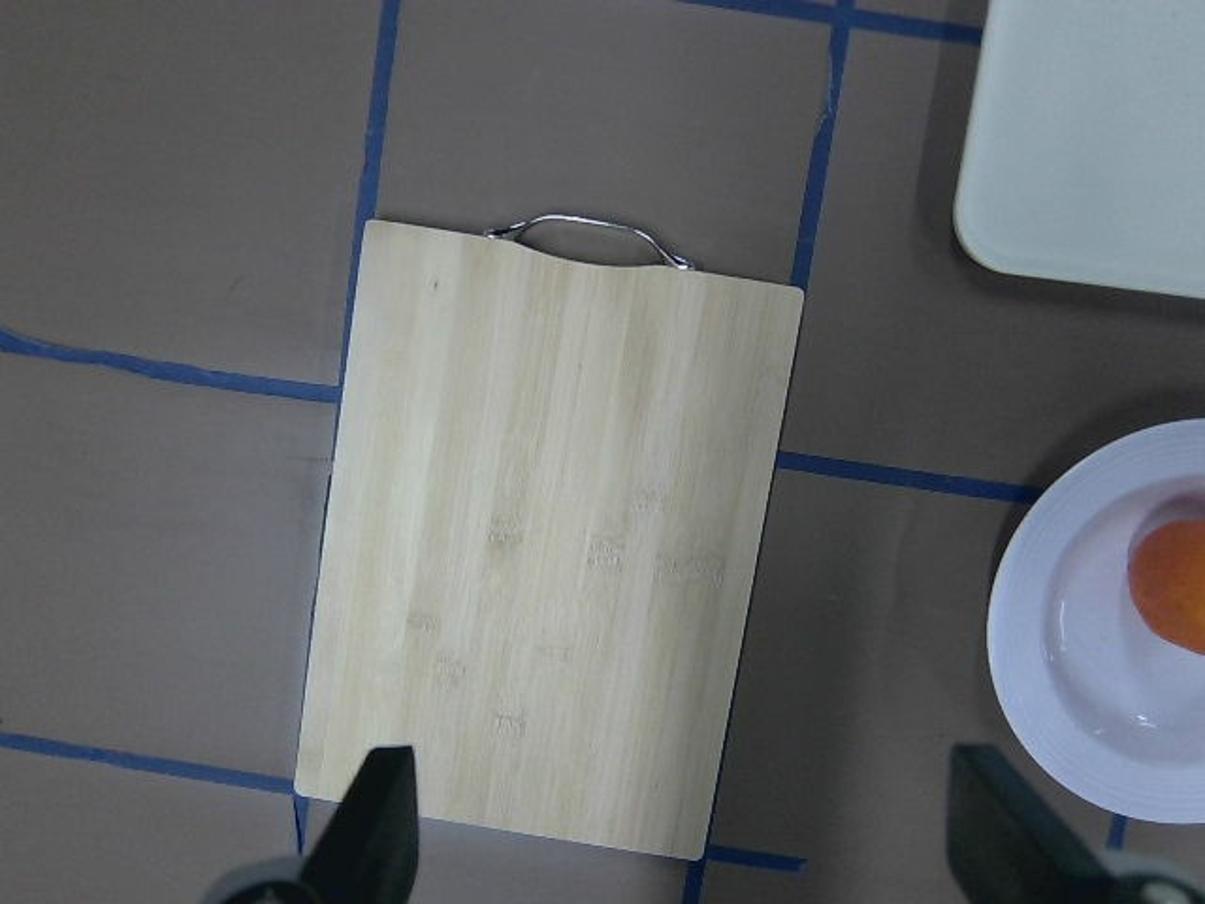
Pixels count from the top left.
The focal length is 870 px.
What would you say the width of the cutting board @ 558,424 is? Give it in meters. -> 0.243 meters
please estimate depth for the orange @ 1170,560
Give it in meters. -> 0.444 meters
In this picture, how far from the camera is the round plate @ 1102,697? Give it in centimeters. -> 49.1 centimeters
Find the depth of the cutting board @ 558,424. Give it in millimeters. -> 487 millimeters
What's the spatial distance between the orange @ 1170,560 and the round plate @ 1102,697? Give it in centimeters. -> 9.6 centimeters
